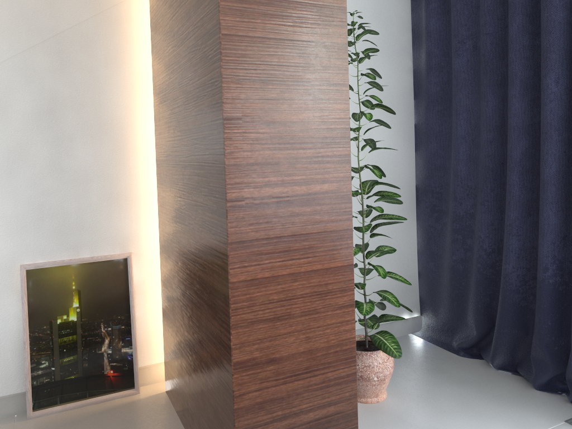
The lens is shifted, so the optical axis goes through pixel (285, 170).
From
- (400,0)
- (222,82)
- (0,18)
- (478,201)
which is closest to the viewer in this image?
(222,82)

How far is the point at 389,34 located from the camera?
3.04 m

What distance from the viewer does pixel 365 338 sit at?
237 cm

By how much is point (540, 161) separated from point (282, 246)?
1.42m

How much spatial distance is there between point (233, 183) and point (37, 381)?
1562 millimetres

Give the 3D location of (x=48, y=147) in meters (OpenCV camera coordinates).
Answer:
(-1.12, -0.11, 2.33)

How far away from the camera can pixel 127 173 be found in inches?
98.1

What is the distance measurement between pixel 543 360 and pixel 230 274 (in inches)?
68.0

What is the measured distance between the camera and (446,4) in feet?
9.47

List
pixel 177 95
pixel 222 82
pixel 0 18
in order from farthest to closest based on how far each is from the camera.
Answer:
pixel 0 18 → pixel 177 95 → pixel 222 82

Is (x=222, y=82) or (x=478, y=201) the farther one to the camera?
(x=478, y=201)

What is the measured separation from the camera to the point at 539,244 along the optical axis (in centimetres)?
232

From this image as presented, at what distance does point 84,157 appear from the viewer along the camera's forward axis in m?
2.40

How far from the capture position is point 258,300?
5.09ft

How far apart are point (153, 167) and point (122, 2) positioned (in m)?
0.84

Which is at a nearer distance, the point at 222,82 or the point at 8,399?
the point at 222,82

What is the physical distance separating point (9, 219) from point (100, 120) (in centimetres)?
61

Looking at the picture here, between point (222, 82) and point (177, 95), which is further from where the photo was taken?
point (177, 95)

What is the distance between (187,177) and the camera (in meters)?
1.89

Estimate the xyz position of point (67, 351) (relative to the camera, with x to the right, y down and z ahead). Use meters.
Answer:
(-1.04, 0.86, 2.34)

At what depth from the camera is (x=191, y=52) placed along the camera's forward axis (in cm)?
177

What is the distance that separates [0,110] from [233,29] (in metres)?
1.37

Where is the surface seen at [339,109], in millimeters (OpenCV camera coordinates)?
(180, -205, 1669)
